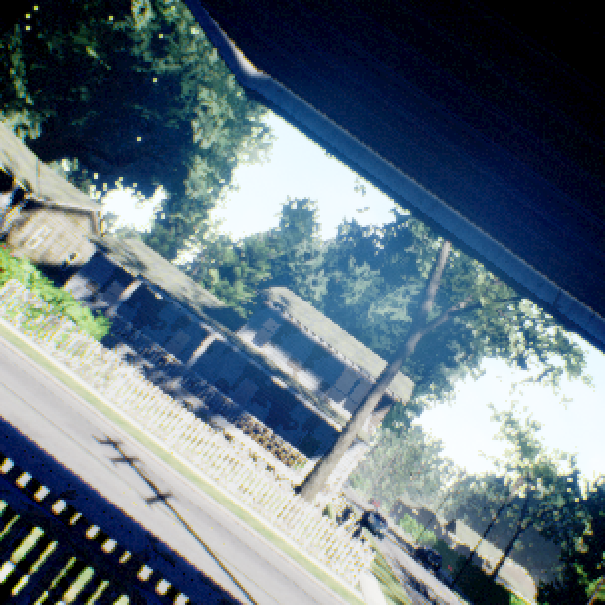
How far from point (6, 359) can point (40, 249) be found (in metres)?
27.6

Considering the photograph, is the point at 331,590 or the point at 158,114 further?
the point at 158,114

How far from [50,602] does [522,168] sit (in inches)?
205

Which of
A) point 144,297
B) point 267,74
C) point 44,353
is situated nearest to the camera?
point 267,74

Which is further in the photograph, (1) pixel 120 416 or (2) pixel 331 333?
(2) pixel 331 333

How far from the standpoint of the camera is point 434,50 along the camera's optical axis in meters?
2.73

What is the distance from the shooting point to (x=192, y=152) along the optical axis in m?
72.6

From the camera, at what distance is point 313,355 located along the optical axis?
39475 millimetres

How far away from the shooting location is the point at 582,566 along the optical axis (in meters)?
47.9

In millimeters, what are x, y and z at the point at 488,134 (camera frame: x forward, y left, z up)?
(2962, -900, 809)

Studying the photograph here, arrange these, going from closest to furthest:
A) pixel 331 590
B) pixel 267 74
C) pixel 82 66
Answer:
pixel 267 74, pixel 331 590, pixel 82 66

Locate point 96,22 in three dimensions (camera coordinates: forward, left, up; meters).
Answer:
(67.19, 19.99, 27.93)

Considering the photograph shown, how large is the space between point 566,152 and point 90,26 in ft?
242

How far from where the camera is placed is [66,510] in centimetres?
583

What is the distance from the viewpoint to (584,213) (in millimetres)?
2945

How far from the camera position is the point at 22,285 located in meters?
22.6

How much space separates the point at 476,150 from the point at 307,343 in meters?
36.7

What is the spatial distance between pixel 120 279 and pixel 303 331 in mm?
11581

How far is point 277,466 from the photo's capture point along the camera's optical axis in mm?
33351

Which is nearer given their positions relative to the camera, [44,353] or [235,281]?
[44,353]

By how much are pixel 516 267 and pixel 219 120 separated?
65.2 m

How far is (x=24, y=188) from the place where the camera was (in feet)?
120

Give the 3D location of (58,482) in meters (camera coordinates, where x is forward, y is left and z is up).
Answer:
(3.13, 1.10, -0.83)
